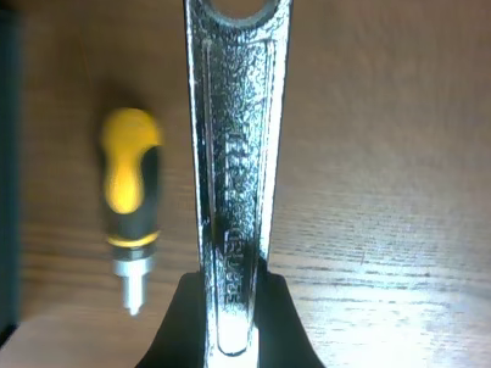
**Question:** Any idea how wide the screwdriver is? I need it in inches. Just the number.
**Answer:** 0.9

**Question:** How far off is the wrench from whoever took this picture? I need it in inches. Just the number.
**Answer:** 2.8

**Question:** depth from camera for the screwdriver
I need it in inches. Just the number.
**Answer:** 7.2

